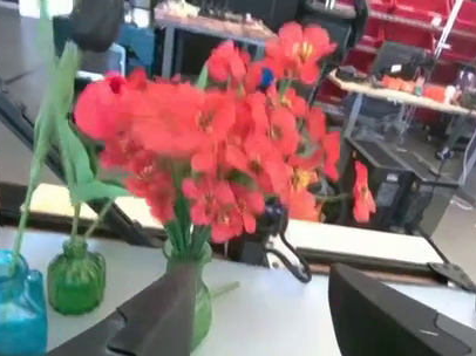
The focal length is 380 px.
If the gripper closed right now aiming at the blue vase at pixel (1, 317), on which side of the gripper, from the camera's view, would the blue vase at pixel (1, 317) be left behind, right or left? left
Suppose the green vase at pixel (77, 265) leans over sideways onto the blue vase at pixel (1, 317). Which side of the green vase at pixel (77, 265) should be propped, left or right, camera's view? left
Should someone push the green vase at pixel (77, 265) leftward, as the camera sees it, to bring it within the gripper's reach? no
